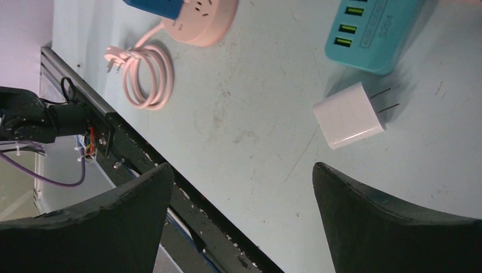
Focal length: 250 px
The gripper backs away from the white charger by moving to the left.
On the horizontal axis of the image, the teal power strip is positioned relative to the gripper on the right.
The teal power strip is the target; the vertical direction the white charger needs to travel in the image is up.
